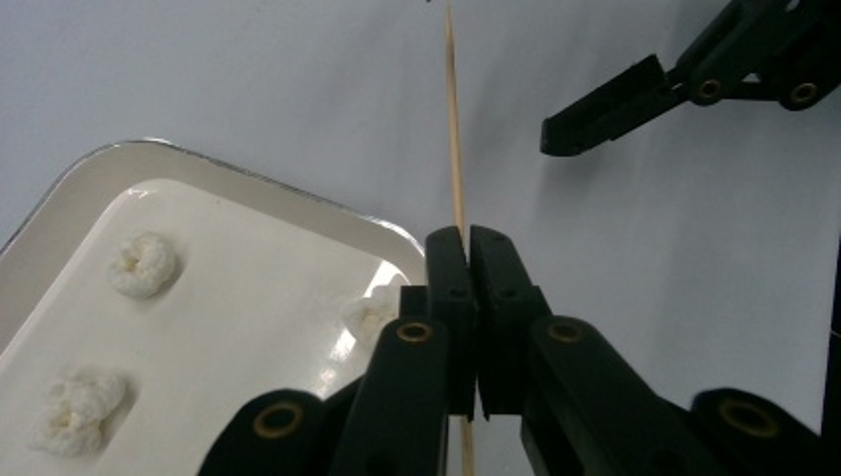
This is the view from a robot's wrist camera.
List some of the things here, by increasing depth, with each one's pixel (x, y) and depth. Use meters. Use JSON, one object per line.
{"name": "white cotton ball", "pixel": [74, 411], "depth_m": 0.135}
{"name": "white cotton ball", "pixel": [365, 318], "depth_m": 0.146}
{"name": "white cotton ball", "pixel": [143, 262], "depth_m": 0.152}
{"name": "white tray", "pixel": [268, 270], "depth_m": 0.161}

